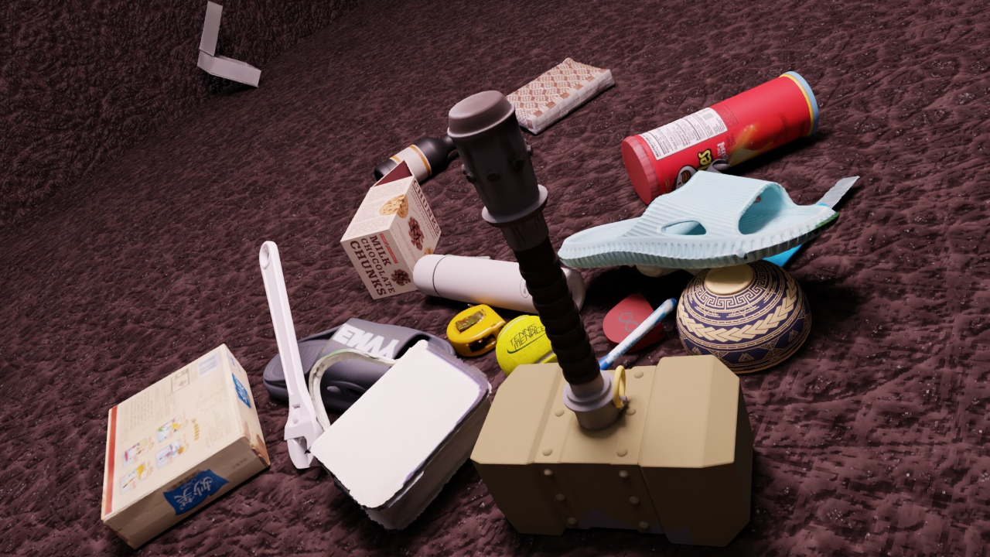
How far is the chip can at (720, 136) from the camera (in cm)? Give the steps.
Edges: (628, 174), (814, 94)
Actual size across the line of sight ≈ 24.3 cm
Apparent size = sqrt((814 - 628)^2 + (174 - 94)^2) = 202 px
Focal length ≈ 710 px
Depth = focal length * actual size / apparent size = 710 * 24.3 / 202 = 85.4 cm
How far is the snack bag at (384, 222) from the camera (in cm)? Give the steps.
Edges: (364, 197), (416, 289)
Actual size across the line of sight ≈ 14.6 cm
Apparent size = sqrt((416 - 364)^2 + (289 - 197)^2) = 106 px
Depth = focal length * actual size / apparent size = 710 * 14.6 / 106 = 97.8 cm
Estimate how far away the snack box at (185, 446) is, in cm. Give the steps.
Edges: (101, 495), (254, 400)
Actual size across the line of sight ≈ 19.9 cm
Apparent size = sqrt((254 - 101)^2 + (495 - 400)^2) = 180 px
Depth = focal length * actual size / apparent size = 710 * 19.9 / 180 = 78.5 cm
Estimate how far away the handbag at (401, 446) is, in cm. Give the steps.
Edges: (345, 493), (473, 366)
Actual size across the line of sight ≈ 16.6 cm
Apparent size = sqrt((473 - 345)^2 + (493 - 366)^2) = 180 px
Depth = focal length * actual size / apparent size = 710 * 16.6 / 180 = 65.5 cm
